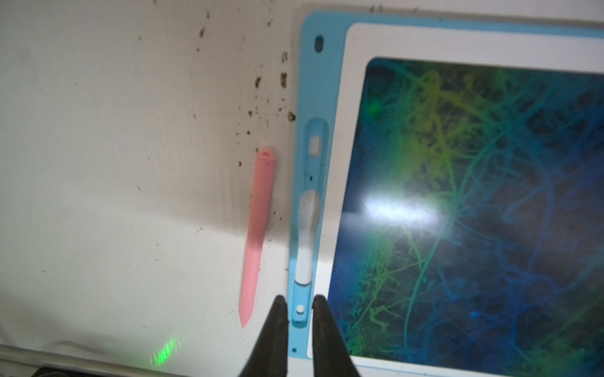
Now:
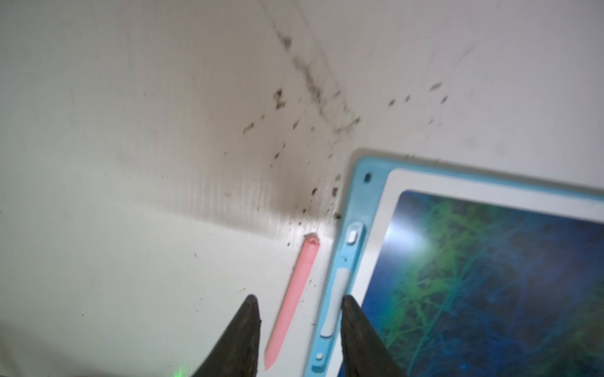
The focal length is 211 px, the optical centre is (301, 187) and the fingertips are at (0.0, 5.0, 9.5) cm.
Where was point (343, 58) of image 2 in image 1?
out of view
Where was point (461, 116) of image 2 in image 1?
out of view
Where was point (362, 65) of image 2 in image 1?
out of view
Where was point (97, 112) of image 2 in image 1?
out of view
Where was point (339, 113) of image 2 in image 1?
out of view
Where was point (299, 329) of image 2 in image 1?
[272, 275]
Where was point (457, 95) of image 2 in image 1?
out of view
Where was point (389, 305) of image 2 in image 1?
[371, 236]
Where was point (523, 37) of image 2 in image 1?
out of view
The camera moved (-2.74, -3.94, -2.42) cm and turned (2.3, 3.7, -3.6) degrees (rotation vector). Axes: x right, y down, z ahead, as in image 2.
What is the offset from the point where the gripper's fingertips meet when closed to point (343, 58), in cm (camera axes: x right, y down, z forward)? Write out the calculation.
Match in image 1: out of view, so can't triangulate
Estimated depth ≈ 8.7 cm
Right of the camera ≈ 1.8 cm
Down from the camera ≈ -5.0 cm
Offset = (right, down, depth) − fingertips = (1.8, -5.0, 8.7) − (0.0, 5.0, 9.5) = (1.8, -10.0, -0.8) cm
Between the fingers? no
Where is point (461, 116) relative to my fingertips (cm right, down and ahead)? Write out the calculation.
Match in image 1: out of view, so can't triangulate
Estimated depth ≈ 9.3 cm
Right of the camera ≈ 7.1 cm
Down from the camera ≈ -2.9 cm
Offset = (right, down, depth) − fingertips = (7.1, -2.9, 9.3) − (0.0, 5.0, 9.5) = (7.1, -7.9, -0.2) cm
Between the fingers? no
